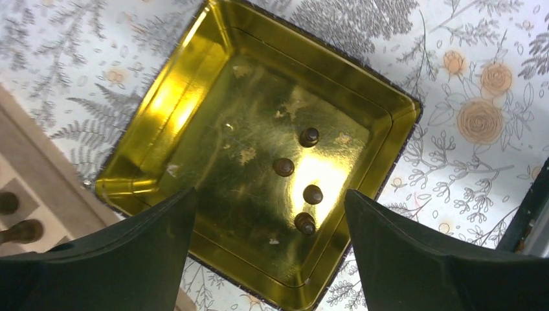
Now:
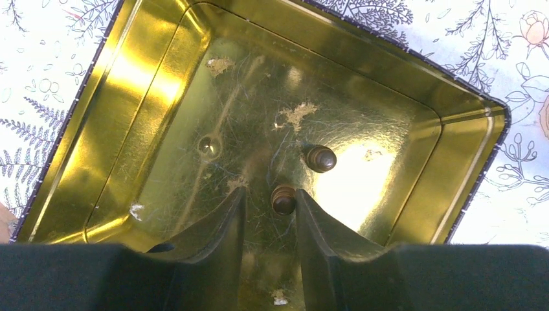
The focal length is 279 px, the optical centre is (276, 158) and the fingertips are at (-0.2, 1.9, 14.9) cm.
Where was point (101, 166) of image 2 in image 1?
[150, 135]
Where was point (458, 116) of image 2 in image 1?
[400, 113]
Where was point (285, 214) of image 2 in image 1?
[282, 174]
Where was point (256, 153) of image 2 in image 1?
[263, 132]
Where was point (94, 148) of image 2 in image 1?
[150, 121]
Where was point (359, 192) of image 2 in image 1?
[334, 164]
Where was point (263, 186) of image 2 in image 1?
[267, 156]
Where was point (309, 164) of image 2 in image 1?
[300, 139]
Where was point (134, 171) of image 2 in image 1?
[172, 141]
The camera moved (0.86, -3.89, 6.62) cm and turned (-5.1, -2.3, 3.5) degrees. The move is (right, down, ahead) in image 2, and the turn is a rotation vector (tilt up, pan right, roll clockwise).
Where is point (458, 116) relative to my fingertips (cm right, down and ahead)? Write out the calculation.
Same point in image 1: (400, 113)
Lens distortion: small
Corrected for the turn = (400, 113) rotated by (5.1, 2.3, -3.5) degrees = (412, 78)
Parallax in x = 412 - 458 = -46 px
Pixels from centre = 412 - 276 = 136 px
Depth = (focal length * move right - pixels from centre * move ahead) / parallax = (279 * 0.86 - 136 * 6.62) / (-46) = (239.94 - 900.32) / (-46) = -660.38 / (-46) = 14.4 cm
Right of the camera = (x - centre x) * depth / focal length = (458 - 276) * 14.4 / 279 = 9.4 cm
Down from the camera = (y - centre y) * depth / focal length = (116 - 158) * 14.4 / 279 = -2.2 cm
From the fingertips = (right, down, depth) - fingertips = (9.4, -2.2, 14.4) - (-0.2, 1.9, 14.9) = (9.6, -4.1, -0.5) cm
Between the fingers? no
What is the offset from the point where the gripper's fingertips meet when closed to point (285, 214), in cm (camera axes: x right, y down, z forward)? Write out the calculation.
Same point in image 1: (282, 174)
Lens distortion: small
Corrected for the turn = (282, 174) rotated by (5.1, 2.3, -3.5) degrees = (293, 148)
Parallax in y = 148 - 214 = -66 px
Pixels from centre = 148 - 158 = -10 px
Depth = (focal length * move down - pixels from centre * move ahead) / parallax = (279 * (-3.89) - (-10) * 6.62) / (-66) = (-1085.31 - (-66.2)) / (-66) = -1019.11 / (-66) = 15.4 cm
Right of the camera = (x - centre x) * depth / focal length = (285 - 276) * 15.4 / 279 = 0.5 cm
Down from the camera = (y - centre y) * depth / focal length = (214 - 158) * 15.4 / 279 = 3.1 cm
From the fingertips = (right, down, depth) - fingertips = (0.5, 3.1, 15.4) - (-0.2, 1.9, 14.9) = (0.7, 1.2, 0.5) cm
Between the fingers? maybe
